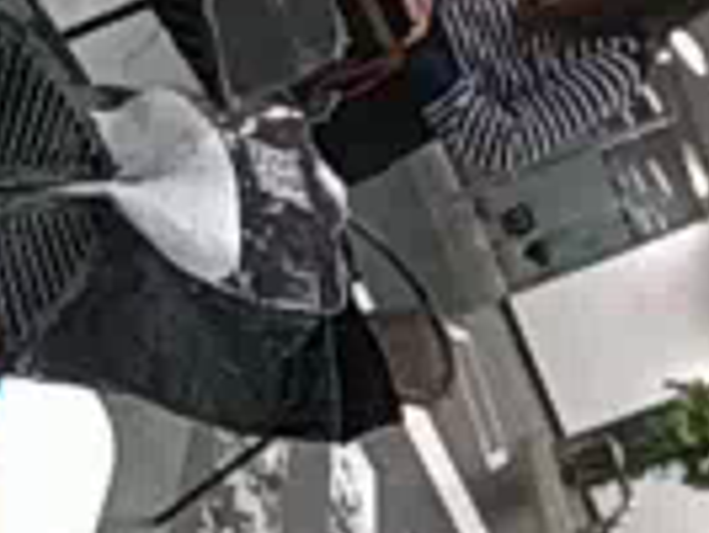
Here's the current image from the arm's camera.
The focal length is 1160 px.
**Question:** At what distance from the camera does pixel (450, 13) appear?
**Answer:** The camera is 82.9 inches from pixel (450, 13).

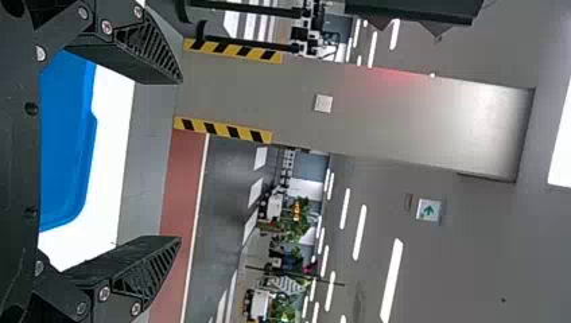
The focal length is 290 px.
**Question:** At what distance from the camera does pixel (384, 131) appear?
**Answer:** The camera is 87.8 inches from pixel (384, 131).

